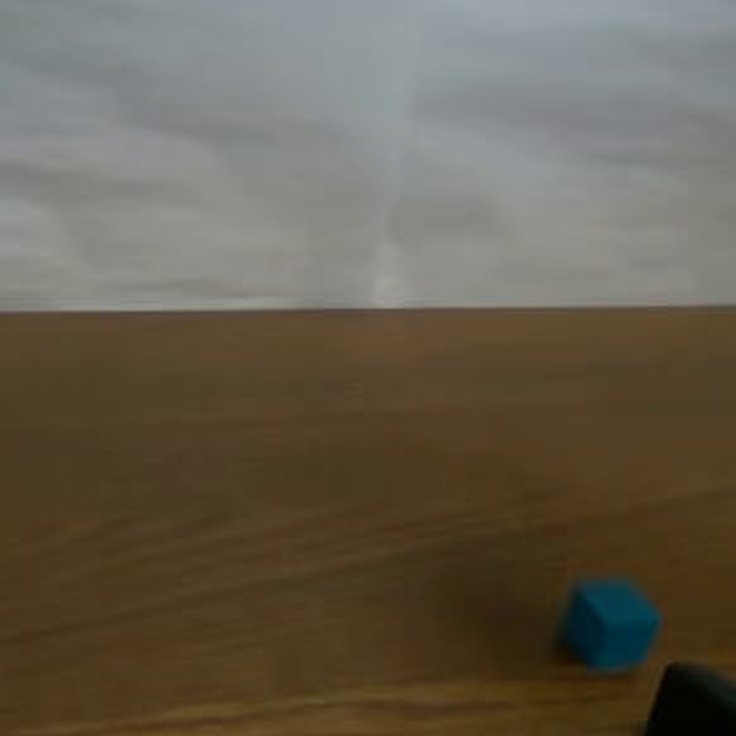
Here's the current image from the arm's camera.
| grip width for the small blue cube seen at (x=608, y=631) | 38 mm. |
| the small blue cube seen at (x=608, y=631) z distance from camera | 340 mm. |
